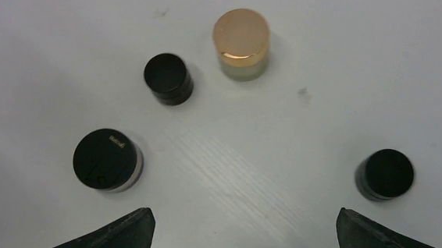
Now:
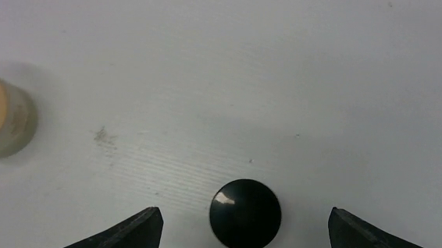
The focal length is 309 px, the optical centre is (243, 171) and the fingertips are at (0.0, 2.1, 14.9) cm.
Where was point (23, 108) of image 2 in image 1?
[267, 56]
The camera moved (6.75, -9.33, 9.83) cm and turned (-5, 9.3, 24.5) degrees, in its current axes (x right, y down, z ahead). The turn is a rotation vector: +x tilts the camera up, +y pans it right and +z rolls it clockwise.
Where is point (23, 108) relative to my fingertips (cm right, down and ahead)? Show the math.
Same point in image 1: (267, 56)
Lens distortion: small
With the camera's turn undone = (267, 56) rotated by (5, -9.3, -24.5) degrees = (160, 34)
Parallax in x = 160 - 23 = 137 px
Pixels from centre = 160 - 243 = -83 px
Depth = (focal length × move right - pixels from centre × move ahead) / parallax = (309 × 6.75 - (-83) × 9.83) / 137 = (2085.75 - (-815.89)) / 137 = 2901.64 / 137 = 21.2 cm
Right of the camera ≈ -15.4 cm
Down from the camera ≈ -4.4 cm
From the fingertips = (right, down, depth) - fingertips = (-15.4, -4.4, 21.2) - (0.0, 2.1, 14.9) = (-15.4, -6.5, 6.3) cm
Is that point where the fingertips would close? no
